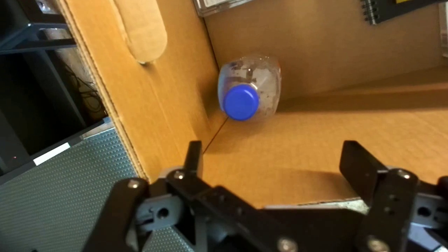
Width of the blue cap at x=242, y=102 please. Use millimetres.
31 millimetres

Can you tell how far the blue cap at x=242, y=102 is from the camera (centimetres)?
21.8 centimetres

